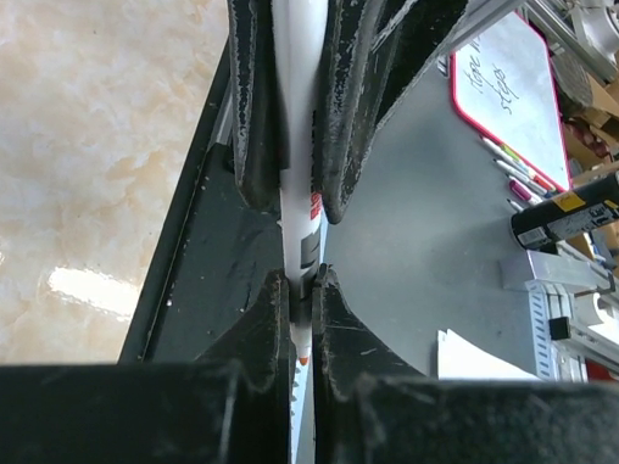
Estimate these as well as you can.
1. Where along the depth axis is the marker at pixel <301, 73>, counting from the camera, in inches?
3.6
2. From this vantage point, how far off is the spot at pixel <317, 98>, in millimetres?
96
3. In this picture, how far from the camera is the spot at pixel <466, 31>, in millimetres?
699
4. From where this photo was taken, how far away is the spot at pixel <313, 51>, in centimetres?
8.9
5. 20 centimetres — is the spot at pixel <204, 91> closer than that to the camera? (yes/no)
No.
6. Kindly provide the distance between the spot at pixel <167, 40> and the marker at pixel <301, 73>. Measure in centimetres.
38.5
